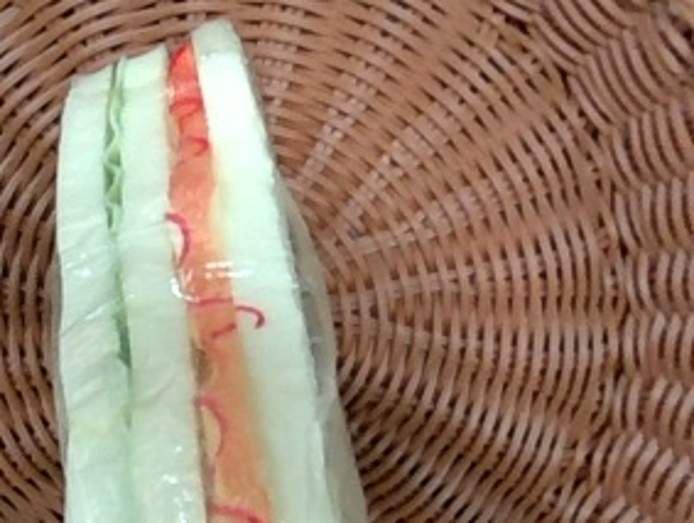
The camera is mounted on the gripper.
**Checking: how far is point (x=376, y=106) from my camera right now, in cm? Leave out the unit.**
26.1

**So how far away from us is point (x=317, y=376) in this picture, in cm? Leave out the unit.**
19.0

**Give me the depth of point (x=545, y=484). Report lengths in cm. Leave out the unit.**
27.9

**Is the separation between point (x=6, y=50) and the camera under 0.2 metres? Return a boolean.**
false

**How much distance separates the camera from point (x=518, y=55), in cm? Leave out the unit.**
26.3

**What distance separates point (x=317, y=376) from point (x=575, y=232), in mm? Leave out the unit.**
110

